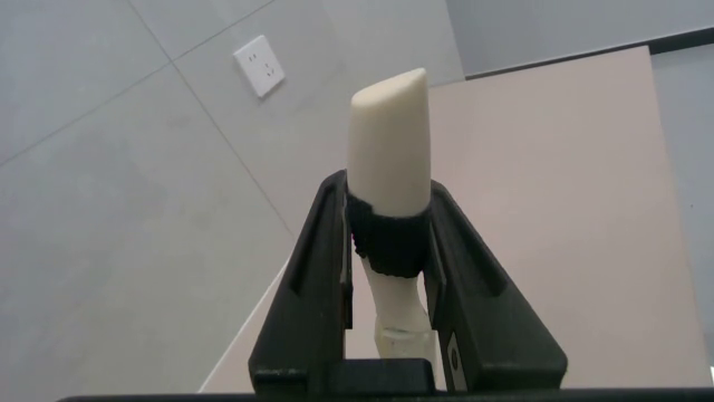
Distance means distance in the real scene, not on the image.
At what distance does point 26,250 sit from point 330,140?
1.888 feet

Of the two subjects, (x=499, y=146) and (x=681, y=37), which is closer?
(x=499, y=146)

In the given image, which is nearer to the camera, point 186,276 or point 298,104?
point 186,276

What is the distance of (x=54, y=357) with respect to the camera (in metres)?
0.418

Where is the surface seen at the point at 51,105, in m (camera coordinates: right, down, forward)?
(-0.347, -0.116, 0.412)

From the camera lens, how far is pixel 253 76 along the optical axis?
2.112ft

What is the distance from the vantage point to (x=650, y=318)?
0.387m

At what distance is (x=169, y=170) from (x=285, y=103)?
277 millimetres

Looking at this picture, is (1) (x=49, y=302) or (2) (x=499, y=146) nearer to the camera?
(1) (x=49, y=302)

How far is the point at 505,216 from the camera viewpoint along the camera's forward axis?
58.1 cm

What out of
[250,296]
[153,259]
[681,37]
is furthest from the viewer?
[681,37]

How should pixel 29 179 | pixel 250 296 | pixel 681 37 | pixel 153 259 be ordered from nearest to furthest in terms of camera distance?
pixel 29 179 < pixel 153 259 < pixel 250 296 < pixel 681 37

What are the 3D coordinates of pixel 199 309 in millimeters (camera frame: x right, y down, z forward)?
(-246, 164, 573)

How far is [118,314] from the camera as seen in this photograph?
1.557 ft

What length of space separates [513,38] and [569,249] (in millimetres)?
1779

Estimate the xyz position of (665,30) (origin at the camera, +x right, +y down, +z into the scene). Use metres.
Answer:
(1.562, -0.882, 1.784)

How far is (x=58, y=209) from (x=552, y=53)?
225.5 centimetres

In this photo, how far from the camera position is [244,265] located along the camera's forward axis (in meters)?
0.646

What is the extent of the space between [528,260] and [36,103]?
634 millimetres

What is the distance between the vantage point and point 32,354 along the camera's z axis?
0.403 metres

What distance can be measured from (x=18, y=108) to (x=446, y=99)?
87.2 centimetres

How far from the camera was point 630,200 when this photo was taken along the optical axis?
0.518 metres

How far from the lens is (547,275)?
0.472 m
